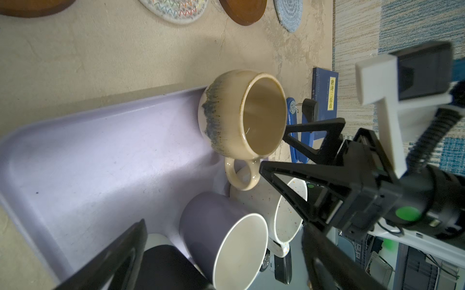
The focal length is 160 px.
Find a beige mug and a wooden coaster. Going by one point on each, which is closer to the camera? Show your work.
Beige mug: pixel (230, 115), depth ≈ 15.3 cm
Wooden coaster: pixel (246, 11), depth ≈ 24.1 cm
Depths: 15.3 < 24.1
Answer: beige mug
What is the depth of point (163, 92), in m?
0.188
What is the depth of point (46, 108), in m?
0.131
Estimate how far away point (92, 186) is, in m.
0.154
